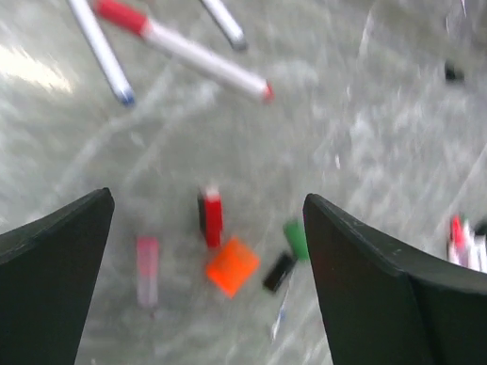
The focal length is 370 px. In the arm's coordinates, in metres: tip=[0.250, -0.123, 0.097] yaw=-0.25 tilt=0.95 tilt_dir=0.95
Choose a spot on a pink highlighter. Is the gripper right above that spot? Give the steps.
Pink highlighter: at (146, 244)
Going straight down, the gripper lands at: (148, 182)
Offset right in the picture ≈ -0.001 m
Offset up in the picture ≈ -0.038 m
Picture right, in the arm's axes = (cos(yaw), sin(yaw)) = (cos(-0.25), sin(-0.25)) = (0.969, -0.247)
Picture up, in the arm's axes = (-sin(yaw), cos(yaw)) = (0.247, 0.969)
Move = offset right × picture right + offset up × picture up = -0.001 × (0.969, -0.247) + (-0.038) × (0.247, 0.969) = (-0.010, -0.037) m
Target = tip + move = (0.250, -0.123) + (-0.010, -0.037) = (0.240, -0.160) m
Distance to move = √((-0.010)² + (-0.037)²) = 0.038 m
Lined up (within 0.02 m)? 0.038 ≥ 0.02, so no
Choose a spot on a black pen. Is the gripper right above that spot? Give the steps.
Black pen: at (214, 3)
Going straight down, the gripper lands at: (148, 182)
Offset right in the picture ≈ 0.038 m
Offset up in the picture ≈ 0.114 m
Picture right, in the arm's axes = (cos(yaw), sin(yaw)) = (cos(-0.25), sin(-0.25)) = (0.969, -0.247)
Picture up, in the arm's axes = (-sin(yaw), cos(yaw)) = (0.247, 0.969)
Move = offset right × picture right + offset up × picture up = 0.038 × (0.969, -0.247) + 0.114 × (0.247, 0.969) = (0.065, 0.101) m
Target = tip + move = (0.250, -0.123) + (0.065, 0.101) = (0.315, -0.022) m
Distance to move = √(0.065² + 0.101²) = 0.120 m
Lined up (within 0.02 m)? 0.120 ≥ 0.02, so no
